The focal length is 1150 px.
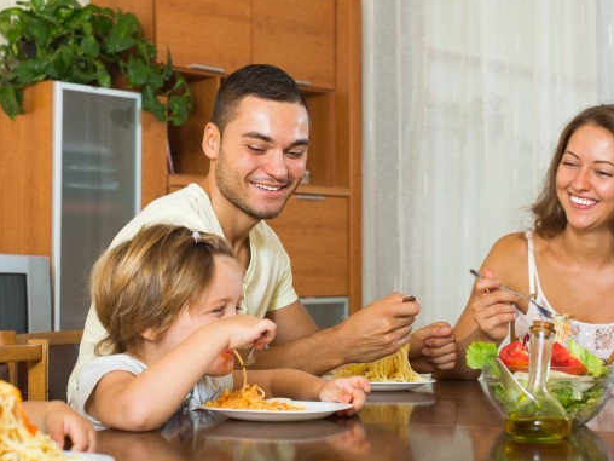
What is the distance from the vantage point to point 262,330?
5.15ft

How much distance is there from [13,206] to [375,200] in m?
1.95

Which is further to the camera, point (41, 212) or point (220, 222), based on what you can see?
point (41, 212)

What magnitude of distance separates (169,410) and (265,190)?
104 centimetres

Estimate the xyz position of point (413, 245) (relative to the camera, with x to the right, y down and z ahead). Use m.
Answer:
(0.51, 0.07, 5.48)

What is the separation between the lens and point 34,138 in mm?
4172

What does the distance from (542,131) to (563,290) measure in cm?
236

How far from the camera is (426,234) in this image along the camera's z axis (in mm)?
5468

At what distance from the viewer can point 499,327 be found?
96.7 inches

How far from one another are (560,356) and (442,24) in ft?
13.2

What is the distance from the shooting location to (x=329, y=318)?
17.8 feet

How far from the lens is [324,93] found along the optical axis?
552cm

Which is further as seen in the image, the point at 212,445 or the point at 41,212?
the point at 41,212

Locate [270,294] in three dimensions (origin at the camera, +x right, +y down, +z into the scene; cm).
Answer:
(-9, 15, 273)

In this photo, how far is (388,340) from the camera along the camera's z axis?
2.26 meters

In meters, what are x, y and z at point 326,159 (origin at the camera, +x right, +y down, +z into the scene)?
(0.10, -0.34, 5.56)

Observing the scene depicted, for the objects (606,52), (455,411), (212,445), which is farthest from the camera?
(606,52)

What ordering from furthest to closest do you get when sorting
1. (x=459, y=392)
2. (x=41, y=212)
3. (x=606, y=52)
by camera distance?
1. (x=606, y=52)
2. (x=41, y=212)
3. (x=459, y=392)

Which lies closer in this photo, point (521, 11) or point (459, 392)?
point (459, 392)

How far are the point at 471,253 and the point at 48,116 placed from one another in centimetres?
214

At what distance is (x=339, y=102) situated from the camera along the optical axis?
552 cm

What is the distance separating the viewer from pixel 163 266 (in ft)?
6.16

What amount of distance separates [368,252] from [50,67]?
2.01 metres
